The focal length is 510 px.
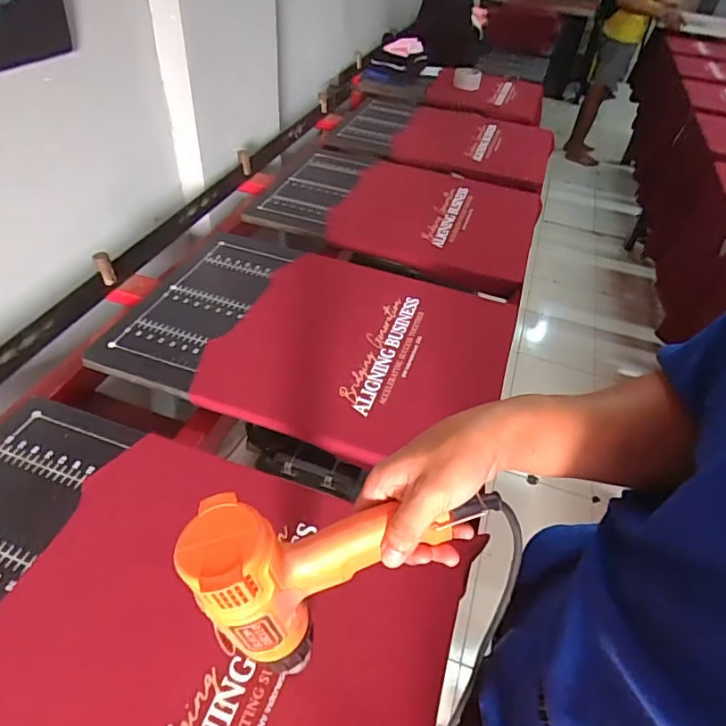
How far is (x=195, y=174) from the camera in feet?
3.94

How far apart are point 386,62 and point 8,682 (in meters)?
2.04

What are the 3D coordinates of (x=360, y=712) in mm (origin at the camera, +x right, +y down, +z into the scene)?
(-2, 310, 456)

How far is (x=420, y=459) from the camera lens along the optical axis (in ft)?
1.15

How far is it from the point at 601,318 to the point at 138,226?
7.205ft

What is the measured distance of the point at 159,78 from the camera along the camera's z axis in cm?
102.9

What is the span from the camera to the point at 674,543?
0.30 metres

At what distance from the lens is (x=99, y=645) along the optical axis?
1.597 feet

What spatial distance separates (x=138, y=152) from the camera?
1.04 metres

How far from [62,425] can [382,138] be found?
1.24 m

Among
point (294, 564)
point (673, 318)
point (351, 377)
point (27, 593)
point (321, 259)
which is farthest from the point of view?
point (673, 318)

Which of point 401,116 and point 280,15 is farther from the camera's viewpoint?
point 280,15

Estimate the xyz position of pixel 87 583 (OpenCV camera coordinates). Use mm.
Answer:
(-284, 228, 527)

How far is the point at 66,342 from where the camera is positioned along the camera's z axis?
33.93 inches

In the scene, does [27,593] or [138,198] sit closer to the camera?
[27,593]

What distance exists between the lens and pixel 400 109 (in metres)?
1.70

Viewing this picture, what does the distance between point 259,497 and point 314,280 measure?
464mm

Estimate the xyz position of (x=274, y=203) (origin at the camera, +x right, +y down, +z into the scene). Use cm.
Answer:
(-20.2, -36.2, 115.4)

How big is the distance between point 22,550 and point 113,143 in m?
0.76

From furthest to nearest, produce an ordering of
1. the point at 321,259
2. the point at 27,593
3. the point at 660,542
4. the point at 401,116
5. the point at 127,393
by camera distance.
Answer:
1. the point at 401,116
2. the point at 321,259
3. the point at 127,393
4. the point at 27,593
5. the point at 660,542

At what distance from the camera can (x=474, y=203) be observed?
1229 millimetres

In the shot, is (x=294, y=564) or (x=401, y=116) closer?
(x=294, y=564)

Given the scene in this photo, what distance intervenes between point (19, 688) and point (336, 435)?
15.99 inches
